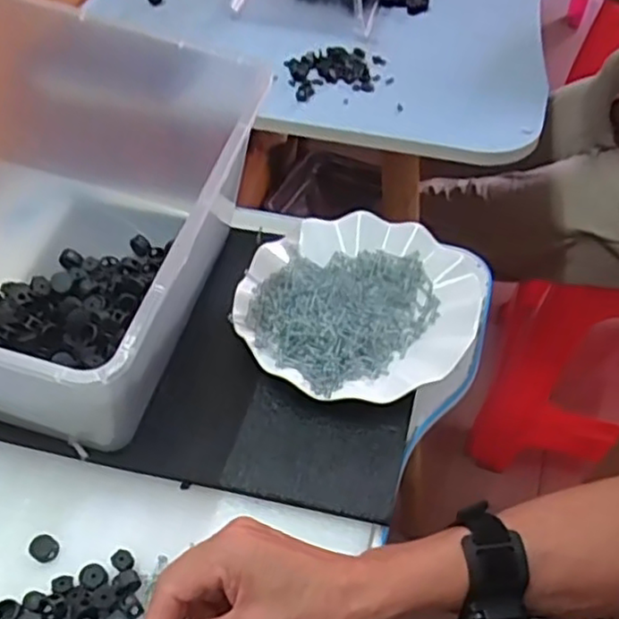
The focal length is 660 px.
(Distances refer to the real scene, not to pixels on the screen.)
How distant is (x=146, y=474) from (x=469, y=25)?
584 mm

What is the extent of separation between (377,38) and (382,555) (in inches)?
21.49

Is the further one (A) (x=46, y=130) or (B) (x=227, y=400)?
(A) (x=46, y=130)

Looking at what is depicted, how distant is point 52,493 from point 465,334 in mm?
321

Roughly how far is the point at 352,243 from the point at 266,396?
162 mm

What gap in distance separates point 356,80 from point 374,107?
0.047 metres

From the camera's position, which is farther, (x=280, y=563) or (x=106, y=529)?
(x=106, y=529)

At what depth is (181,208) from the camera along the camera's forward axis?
63.0 cm

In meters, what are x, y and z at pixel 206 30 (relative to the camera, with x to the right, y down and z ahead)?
(-0.100, -0.260, 0.711)

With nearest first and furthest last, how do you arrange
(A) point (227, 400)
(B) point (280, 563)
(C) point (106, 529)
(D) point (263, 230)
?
1. (B) point (280, 563)
2. (C) point (106, 529)
3. (A) point (227, 400)
4. (D) point (263, 230)

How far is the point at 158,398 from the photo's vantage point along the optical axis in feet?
1.627

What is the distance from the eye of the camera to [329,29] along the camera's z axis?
0.735 metres

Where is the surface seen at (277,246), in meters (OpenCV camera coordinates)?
(-0.026, -0.046, 0.569)

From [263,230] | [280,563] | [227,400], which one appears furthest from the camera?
[263,230]

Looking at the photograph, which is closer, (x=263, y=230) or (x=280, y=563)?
(x=280, y=563)

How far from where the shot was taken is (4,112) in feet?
2.058

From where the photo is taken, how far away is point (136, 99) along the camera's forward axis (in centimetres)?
63.4

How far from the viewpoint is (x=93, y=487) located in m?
0.455

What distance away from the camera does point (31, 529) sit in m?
0.433

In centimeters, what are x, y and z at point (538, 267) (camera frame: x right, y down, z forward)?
(30.2, -4.7, 89.4)

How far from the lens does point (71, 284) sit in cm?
52.4

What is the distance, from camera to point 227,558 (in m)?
0.338

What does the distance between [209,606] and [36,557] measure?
0.426 ft
